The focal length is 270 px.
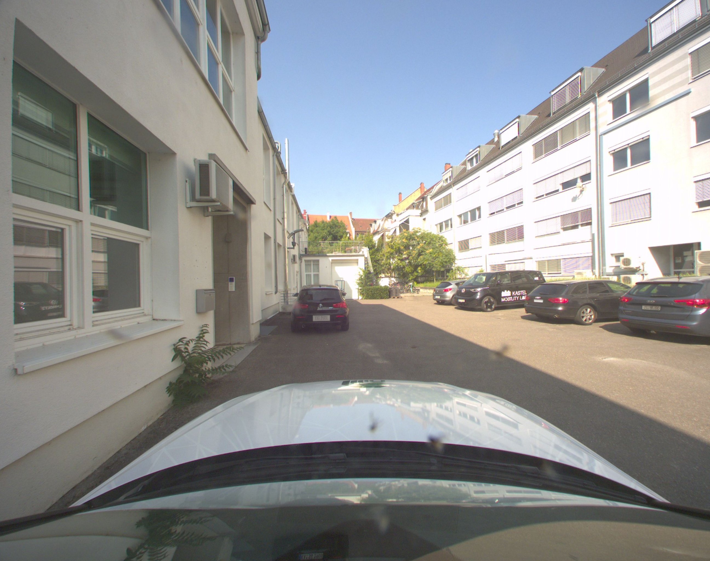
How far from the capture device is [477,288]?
491 inches

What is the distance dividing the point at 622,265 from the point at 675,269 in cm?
242

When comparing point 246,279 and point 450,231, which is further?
point 450,231

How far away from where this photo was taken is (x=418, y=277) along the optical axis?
36.2 metres

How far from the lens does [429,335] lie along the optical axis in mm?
7449

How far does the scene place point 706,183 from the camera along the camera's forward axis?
1233cm

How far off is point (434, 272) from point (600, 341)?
27.7m

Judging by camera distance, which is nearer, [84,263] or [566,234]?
[84,263]

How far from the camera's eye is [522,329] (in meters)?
7.76

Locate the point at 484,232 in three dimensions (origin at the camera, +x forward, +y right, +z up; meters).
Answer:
(26.84, 12.62, 4.63)

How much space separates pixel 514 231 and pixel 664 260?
13.1 metres

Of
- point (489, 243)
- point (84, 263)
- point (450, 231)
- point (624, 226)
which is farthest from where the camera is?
point (450, 231)

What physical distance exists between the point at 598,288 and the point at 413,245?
24.0 metres

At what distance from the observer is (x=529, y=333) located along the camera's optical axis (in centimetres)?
728

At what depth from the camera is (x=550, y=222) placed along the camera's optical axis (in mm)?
19964

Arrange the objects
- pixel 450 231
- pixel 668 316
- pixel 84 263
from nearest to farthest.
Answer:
1. pixel 84 263
2. pixel 668 316
3. pixel 450 231

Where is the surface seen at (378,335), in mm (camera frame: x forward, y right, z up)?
(7511, 512, -1583)

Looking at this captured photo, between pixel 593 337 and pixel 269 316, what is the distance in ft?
35.0

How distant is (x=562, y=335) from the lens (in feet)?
22.8

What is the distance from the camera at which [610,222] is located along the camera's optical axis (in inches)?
632

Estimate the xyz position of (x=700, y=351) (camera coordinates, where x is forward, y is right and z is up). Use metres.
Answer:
(5.20, 6.66, -1.41)

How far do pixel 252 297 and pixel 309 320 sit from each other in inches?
65.4

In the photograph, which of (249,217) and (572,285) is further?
(572,285)
